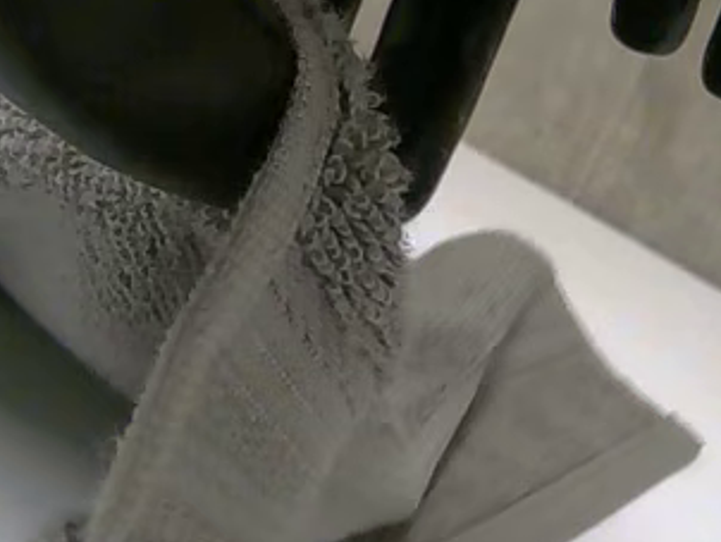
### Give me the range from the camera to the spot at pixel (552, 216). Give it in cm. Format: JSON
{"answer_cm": 69.7}

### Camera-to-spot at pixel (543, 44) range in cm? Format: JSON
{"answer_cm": 73.7}

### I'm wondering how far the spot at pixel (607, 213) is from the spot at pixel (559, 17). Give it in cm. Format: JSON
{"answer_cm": 15.5}

